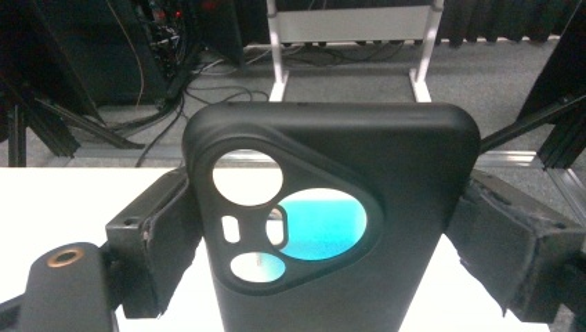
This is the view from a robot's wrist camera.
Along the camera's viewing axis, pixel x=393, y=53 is 185 cm out.
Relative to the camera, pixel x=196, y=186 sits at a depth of 8 cm.
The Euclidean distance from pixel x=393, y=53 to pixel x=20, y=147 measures 194 cm.
